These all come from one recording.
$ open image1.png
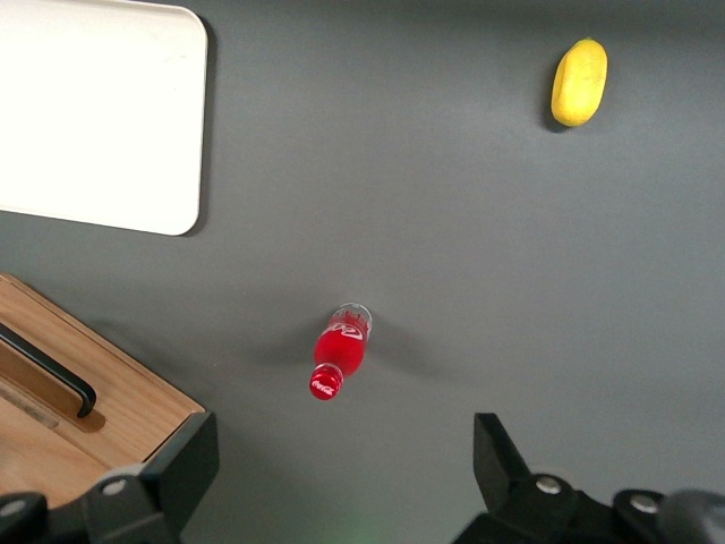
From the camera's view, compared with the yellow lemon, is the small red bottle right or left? left
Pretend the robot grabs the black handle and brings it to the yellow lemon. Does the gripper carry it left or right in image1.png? right
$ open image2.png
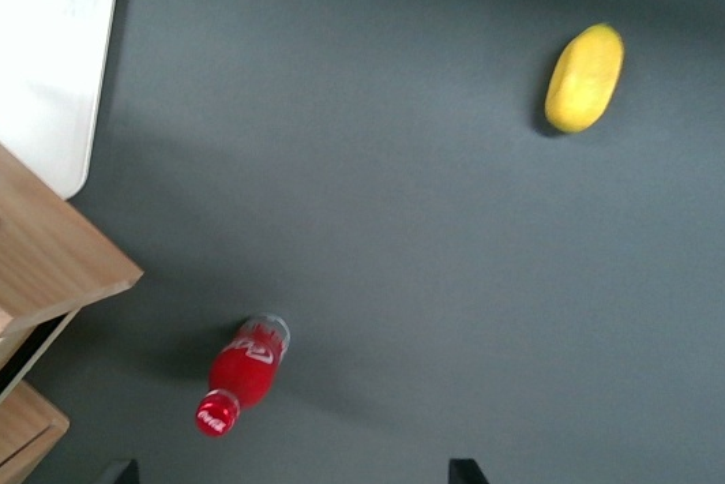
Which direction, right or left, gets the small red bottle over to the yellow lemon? right
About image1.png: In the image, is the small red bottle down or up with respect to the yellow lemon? down
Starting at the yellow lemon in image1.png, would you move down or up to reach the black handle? down
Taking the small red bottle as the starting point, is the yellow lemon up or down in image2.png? up
